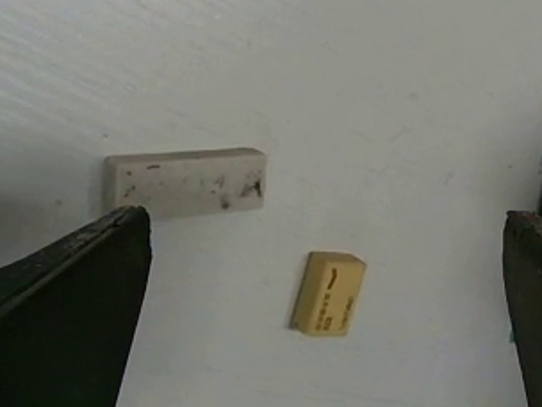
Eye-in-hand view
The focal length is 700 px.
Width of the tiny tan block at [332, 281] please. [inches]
Roughly 1 in

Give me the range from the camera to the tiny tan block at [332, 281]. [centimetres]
Roughly 28 cm

